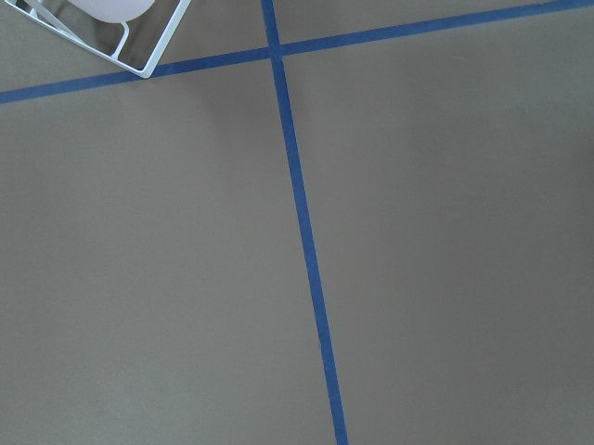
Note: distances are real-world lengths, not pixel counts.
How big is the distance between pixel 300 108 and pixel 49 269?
0.834 feet

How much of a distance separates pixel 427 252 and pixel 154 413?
272mm

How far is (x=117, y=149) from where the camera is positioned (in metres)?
0.368

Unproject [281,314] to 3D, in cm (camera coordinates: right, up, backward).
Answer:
(-1.4, -7.7, -37.1)

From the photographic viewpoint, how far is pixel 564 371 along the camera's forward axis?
37.5 cm

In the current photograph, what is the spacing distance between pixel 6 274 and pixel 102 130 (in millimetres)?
148

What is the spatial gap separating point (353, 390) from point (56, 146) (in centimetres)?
32.9

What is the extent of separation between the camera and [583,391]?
376 millimetres

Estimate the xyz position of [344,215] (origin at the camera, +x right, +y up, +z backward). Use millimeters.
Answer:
(41, 8, -372)

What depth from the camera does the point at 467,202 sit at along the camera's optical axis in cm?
37.3

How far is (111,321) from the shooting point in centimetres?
36.9

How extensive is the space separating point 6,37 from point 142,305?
257mm

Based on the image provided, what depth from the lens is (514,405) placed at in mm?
375

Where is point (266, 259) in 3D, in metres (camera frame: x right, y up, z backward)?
(-0.026, -0.029, -0.371)

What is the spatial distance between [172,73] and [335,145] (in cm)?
15.2

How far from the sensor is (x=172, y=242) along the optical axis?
1.212 ft

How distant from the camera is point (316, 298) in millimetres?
372

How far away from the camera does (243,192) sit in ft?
1.215
